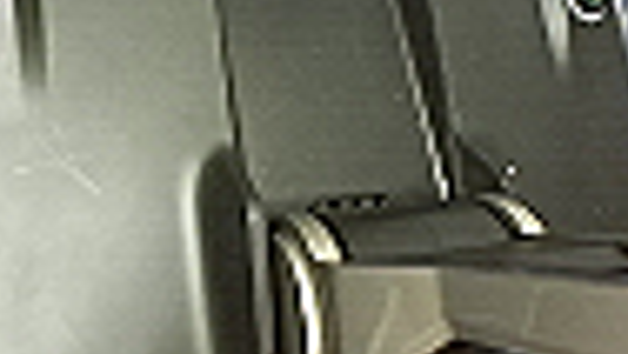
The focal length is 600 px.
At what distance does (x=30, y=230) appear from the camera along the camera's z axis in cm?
36.6

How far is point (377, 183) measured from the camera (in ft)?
1.620

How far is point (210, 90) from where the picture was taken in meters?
0.428

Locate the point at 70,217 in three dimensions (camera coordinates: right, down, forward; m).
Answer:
(-0.156, 0.026, 0.377)

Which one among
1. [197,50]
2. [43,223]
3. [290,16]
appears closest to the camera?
[43,223]

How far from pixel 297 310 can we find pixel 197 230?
9.3cm

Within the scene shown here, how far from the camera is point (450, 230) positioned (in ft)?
1.232

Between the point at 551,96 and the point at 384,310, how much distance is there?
33.4cm

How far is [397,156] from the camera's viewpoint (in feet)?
1.666

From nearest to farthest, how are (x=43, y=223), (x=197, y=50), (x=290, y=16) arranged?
(x=43, y=223), (x=197, y=50), (x=290, y=16)

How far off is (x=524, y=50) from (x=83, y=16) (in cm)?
37.7

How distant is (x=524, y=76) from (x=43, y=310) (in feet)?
1.421

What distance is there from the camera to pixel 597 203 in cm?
54.7

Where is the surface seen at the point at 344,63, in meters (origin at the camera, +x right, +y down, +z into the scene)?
(0.025, -0.097, 0.517)

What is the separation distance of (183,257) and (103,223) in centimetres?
5.6

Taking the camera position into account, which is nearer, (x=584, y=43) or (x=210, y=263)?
(x=210, y=263)

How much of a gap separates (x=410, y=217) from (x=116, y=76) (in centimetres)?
21.9

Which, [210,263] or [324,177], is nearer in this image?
[210,263]

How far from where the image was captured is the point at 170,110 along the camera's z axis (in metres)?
0.415

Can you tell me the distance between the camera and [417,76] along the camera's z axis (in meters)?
0.536

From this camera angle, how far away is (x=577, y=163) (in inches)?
21.47

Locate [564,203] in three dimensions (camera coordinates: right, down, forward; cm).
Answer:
(21.8, 2.4, 53.0)

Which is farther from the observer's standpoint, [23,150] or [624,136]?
[624,136]
